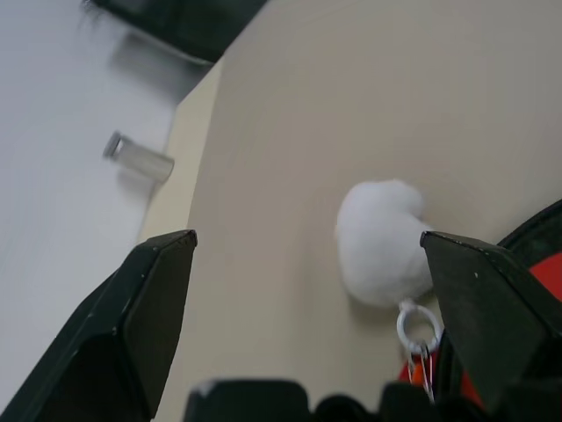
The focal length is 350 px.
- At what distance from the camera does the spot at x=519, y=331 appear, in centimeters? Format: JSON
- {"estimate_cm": 6.4}
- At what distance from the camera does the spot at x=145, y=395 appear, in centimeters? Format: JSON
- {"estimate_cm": 6.5}
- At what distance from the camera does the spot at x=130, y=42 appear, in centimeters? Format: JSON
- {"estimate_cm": 81.1}
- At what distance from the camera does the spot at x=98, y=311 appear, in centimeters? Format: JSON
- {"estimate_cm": 6.0}
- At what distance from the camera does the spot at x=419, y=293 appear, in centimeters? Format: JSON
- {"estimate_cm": 17.3}
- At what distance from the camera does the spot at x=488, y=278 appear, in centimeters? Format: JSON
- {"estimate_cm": 7.3}
